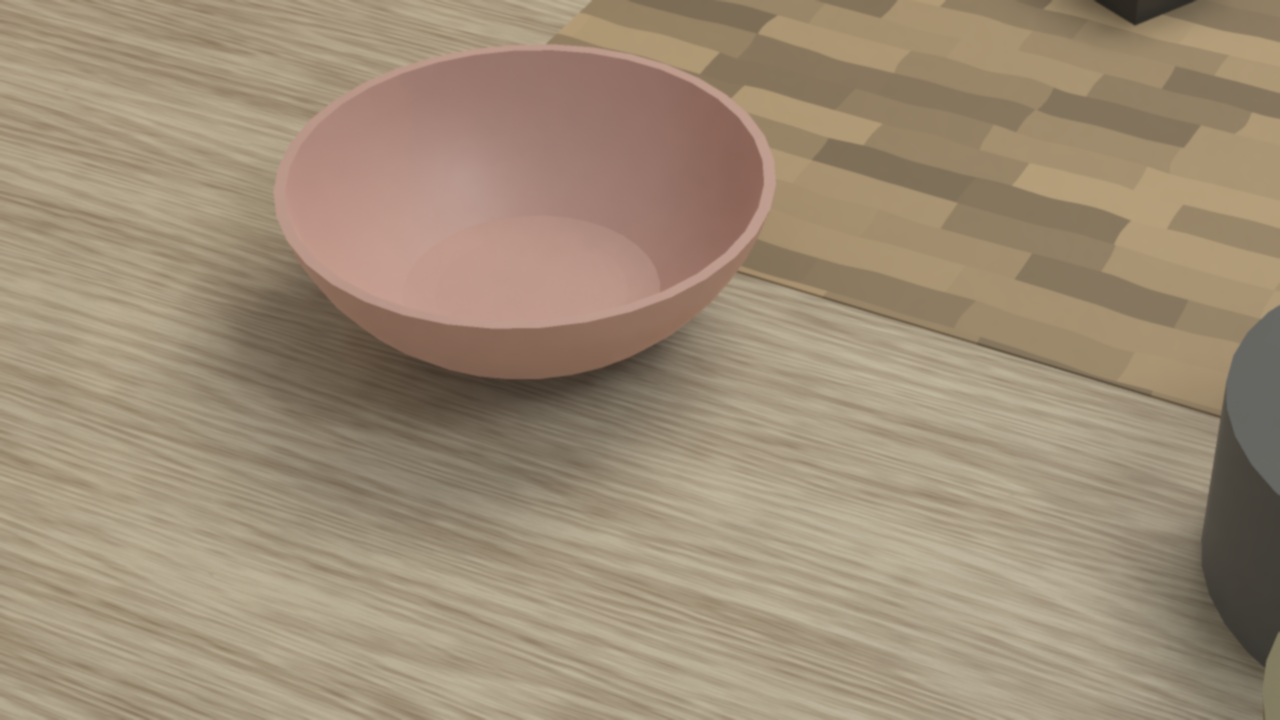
Prompt: Order the bowl at (x=525, y=206) and the surface at (x=1267, y=488) by distance to the camera: which is closest?
Response: The surface at (x=1267, y=488).

Prompt: Order the surface at (x=1276, y=614) and the surface at (x=546, y=66) by distance to the camera: which is closest?
Response: The surface at (x=1276, y=614).

Prompt: Order the surface at (x=874, y=62) and the surface at (x=395, y=526) by distance to the camera: which is closest?
Response: The surface at (x=395, y=526).

Prompt: Estimate how far from the lens the surface at (x=666, y=221) is. [cm] Roughly is fine.
Response: 70 cm.

Prompt: Checking: how far is the bowl at (x=525, y=206) from the surface at (x=546, y=66)? [cm] Roughly is fine.
Response: 4 cm.

Prompt: Estimate the true distance between the surface at (x=1267, y=488) and the surface at (x=1276, y=614). [cm] Roughly is fine.
Response: 3 cm.

Prompt: how far is it the surface at (x=874, y=62) to the surface at (x=666, y=221)
[cm] Roughly is fine.
Response: 12 cm.

